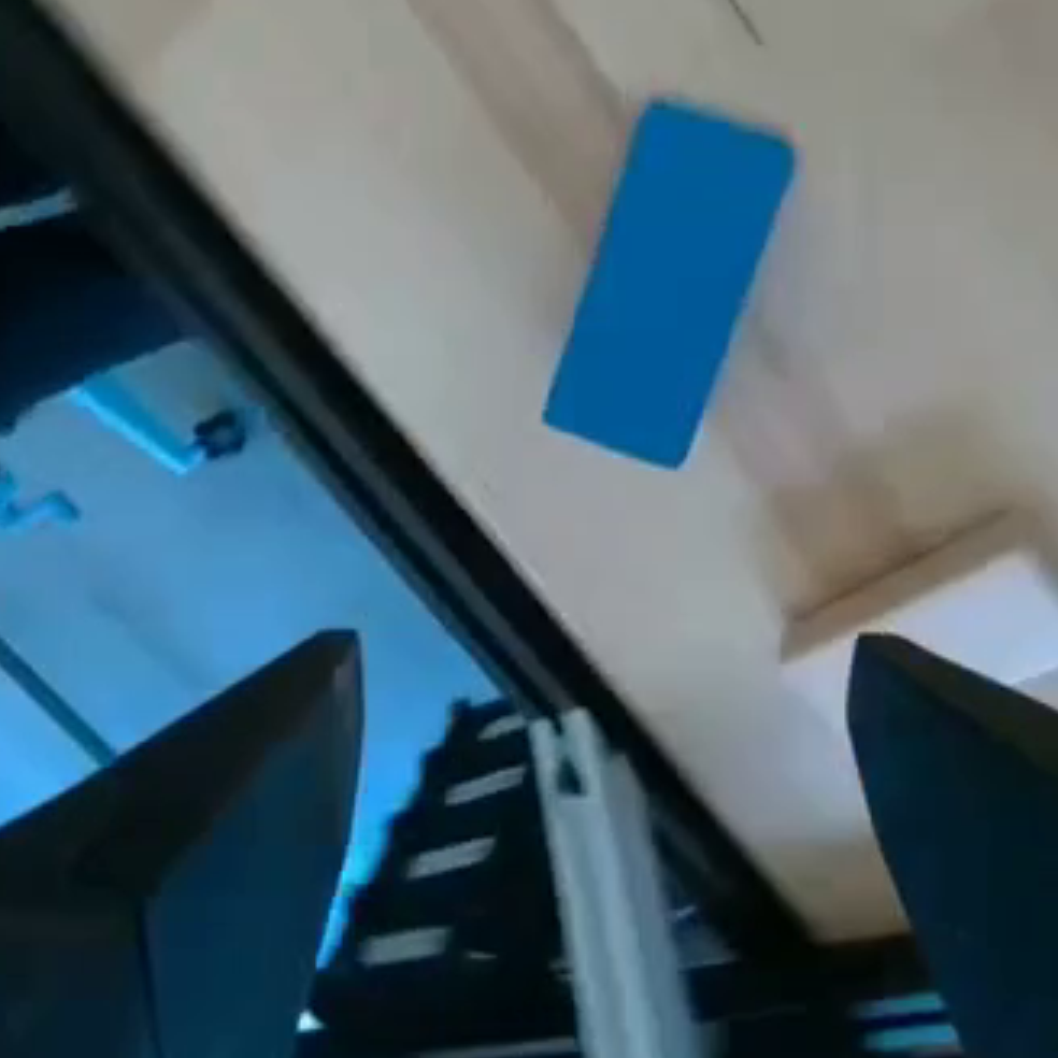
Query: Which half of the picture (left or right) would you mask so that the deep blue rectangular block at pixel 704,169 stays visible?
Result: left
Query: Which side of the wood block at pixel 978,604 would I tap, left or right as seen in the image, to move it closer to the deep blue rectangular block at pixel 704,169?
Result: right
